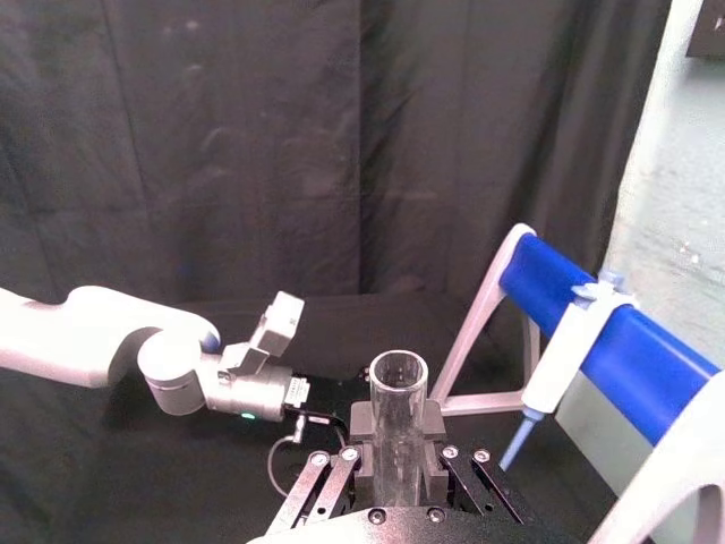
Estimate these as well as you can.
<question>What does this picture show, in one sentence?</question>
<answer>A gripper holds a clear glass cylinder in front of a black curtain, with a white robot arm on the left and a pipette-like tool hanging on a blue rack on the right.</answer>
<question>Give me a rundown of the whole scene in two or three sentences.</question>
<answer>A clear, open-topped glass vessel sits between the gripper's jaws at the bottom center. A white robot arm with a small box-shaped part mounted on it reaches in from the left, and on the right a white and light-blue pipette-like tool hangs on a blue bar with pale end supports. Black fabric covers the back and the work surface, with a pale wall at the far right.</answer>
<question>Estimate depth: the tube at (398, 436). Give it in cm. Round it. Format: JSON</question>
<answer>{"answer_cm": 16}</answer>
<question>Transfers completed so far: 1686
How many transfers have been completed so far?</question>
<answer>1686 transfers</answer>
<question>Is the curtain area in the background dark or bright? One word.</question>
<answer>Dark</answer>
